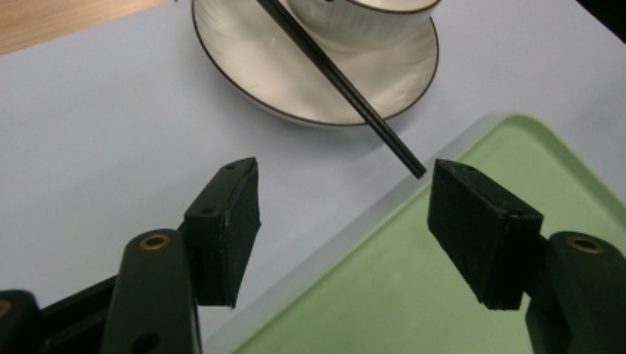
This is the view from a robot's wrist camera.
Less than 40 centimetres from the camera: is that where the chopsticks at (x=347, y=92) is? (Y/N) Y
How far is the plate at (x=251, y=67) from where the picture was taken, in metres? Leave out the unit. 0.230
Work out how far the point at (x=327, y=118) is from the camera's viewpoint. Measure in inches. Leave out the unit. 8.7
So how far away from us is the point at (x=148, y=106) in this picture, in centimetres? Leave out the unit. 21.3
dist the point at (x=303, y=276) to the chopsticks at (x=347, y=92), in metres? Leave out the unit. 0.118
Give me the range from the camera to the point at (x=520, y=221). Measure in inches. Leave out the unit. 2.8
